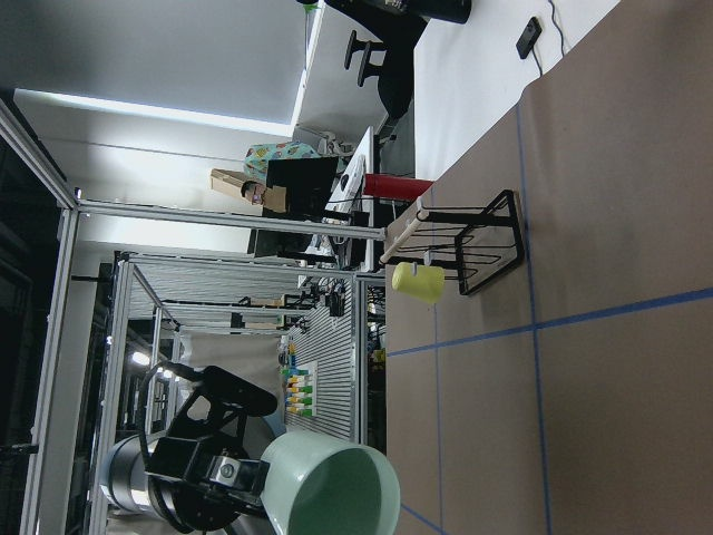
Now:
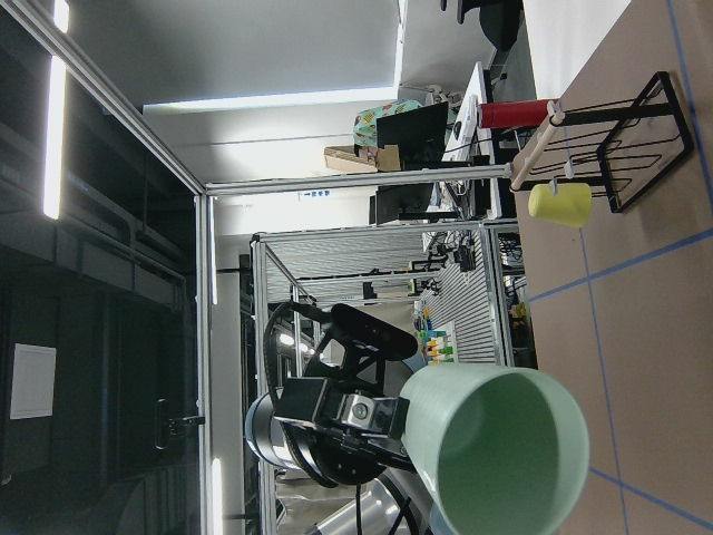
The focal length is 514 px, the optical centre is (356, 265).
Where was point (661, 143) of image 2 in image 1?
[501, 248]
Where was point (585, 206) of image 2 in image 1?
[438, 287]
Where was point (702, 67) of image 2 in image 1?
[536, 195]
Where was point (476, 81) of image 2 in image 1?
[366, 144]
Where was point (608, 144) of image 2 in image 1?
[462, 237]
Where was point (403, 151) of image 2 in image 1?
[290, 194]
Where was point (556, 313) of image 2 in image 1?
[407, 372]
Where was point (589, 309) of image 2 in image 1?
[434, 373]
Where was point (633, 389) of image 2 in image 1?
[460, 449]
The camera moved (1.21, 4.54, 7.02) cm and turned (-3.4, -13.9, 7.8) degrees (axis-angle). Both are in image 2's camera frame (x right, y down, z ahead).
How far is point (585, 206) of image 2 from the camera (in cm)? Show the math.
Same point in image 1: (438, 287)
Lens distortion: small
With the camera's turn undone = (438, 287) rotated by (3.4, 13.9, -7.8) degrees = (574, 236)
Disparity in y = 236 - 206 = 30 px
Pixels from centre = 236 - 265 = -29 px
Depth = (focal length * move down - pixels from centre * move ahead) / disparity = (514 * 4.54 - (-29) * 7.02) / 30 = (2333.56 - (-203.58)) / 30 = 2537.14 / 30 = 84.6 cm
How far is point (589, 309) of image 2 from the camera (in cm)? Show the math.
Same point in image 1: (434, 373)
Lens distortion: small
With the camera's turn undone = (434, 373) rotated by (3.4, 13.9, -7.8) degrees = (580, 327)
Disparity in y = 327 - 309 = 18 px
Pixels from centre = 327 - 265 = 62 px
Depth = (focal length * move down - pixels from centre * move ahead) / disparity = (514 * 4.54 - 62 * 7.02) / 18 = (2333.56 - 435.24) / 18 = 1898.32 / 18 = 105.5 cm
